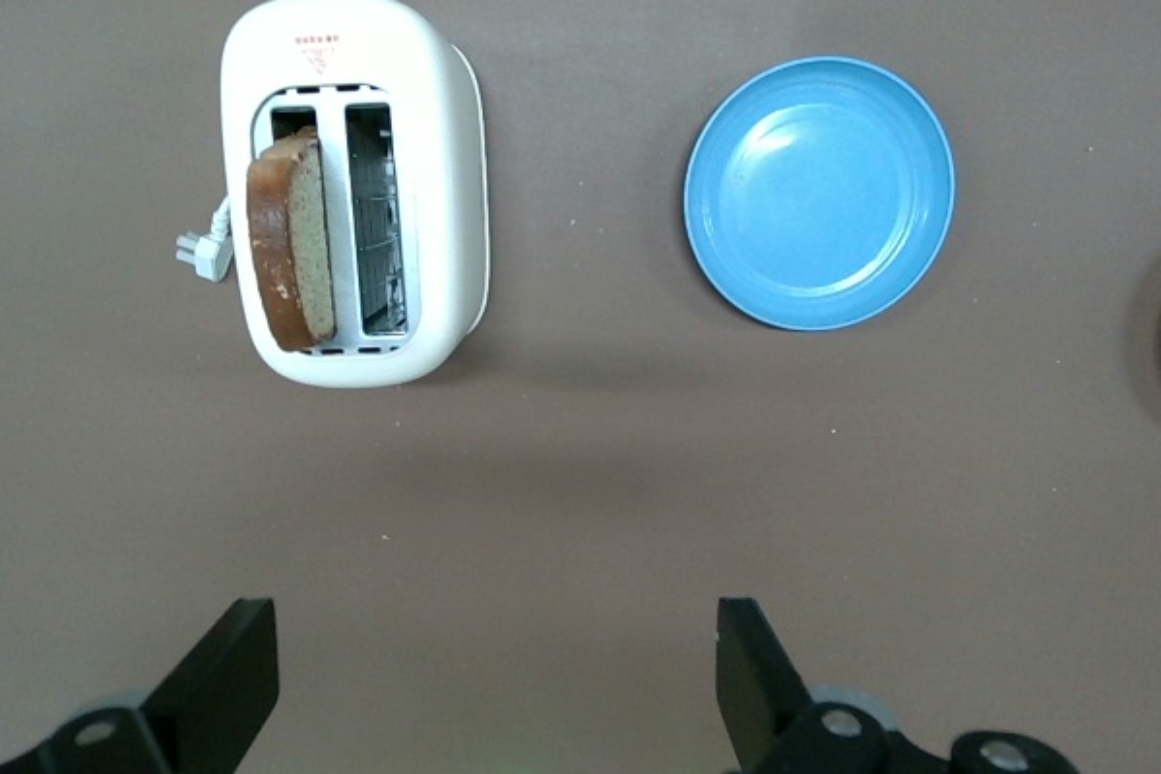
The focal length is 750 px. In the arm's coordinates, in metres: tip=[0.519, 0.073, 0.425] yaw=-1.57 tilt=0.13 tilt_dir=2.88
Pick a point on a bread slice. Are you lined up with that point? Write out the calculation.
Bread slice: pixel (283, 177)
Spot straight below the gripper: (552, 290)
Error right in the image ~ -0.121 m
Error up in the image ~ 0.093 m
Image right, in the arm's axes = (cos(yaw), sin(yaw)) = (cos(-1.57), sin(-1.57)) = (0.001, -1.000)
Image up, in the arm's axes = (-sin(yaw), cos(yaw)) = (1.000, 0.001)
Move = error right * image right + error up * image up = -0.121 * (0.001, -1.000) + 0.093 * (1.000, 0.001) = (0.093, 0.121) m
New position = tip + move = (0.519, 0.073) + (0.093, 0.121) = (0.612, 0.194) m
Distance to move = sqrt(0.093**2 + 0.121**2) = 0.153 m
Lined up (within 0.02 m)? 0.153 >= 0.02, so no
